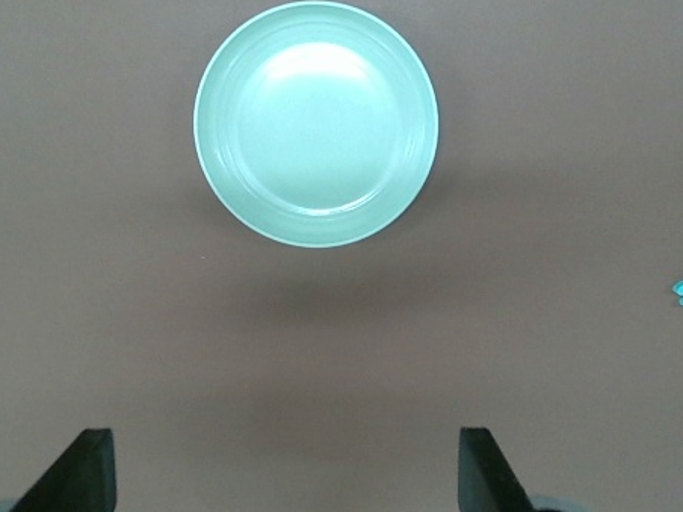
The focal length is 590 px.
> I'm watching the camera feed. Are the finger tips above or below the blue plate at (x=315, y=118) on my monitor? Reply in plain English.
The finger tips appear below the blue plate at (x=315, y=118) in the shot.
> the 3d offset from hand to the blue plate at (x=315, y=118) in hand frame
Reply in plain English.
Using the gripper's own axes, the move from the fingertips to the blue plate is 1 millimetre to the right, 117 millimetres up and 336 millimetres forward.
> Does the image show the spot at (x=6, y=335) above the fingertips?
Yes.
